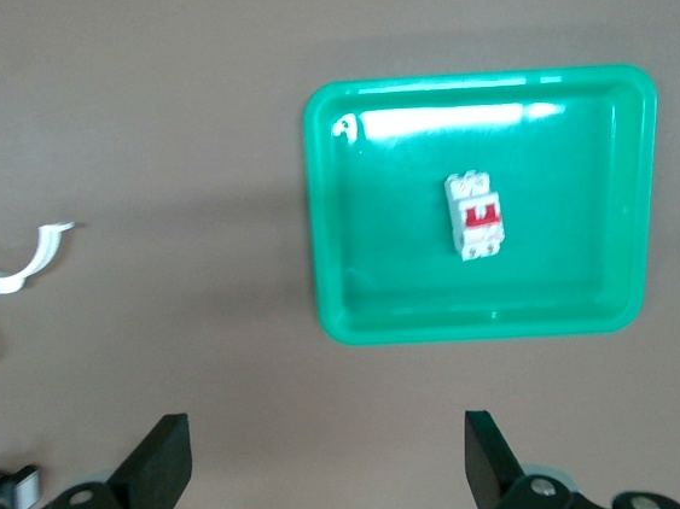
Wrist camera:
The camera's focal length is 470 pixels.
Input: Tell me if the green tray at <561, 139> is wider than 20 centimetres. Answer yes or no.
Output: Yes
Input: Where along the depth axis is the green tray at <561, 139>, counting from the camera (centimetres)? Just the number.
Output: 46.8
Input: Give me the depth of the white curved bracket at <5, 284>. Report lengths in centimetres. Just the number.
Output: 49.4
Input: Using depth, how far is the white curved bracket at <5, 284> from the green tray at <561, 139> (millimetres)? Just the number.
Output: 600
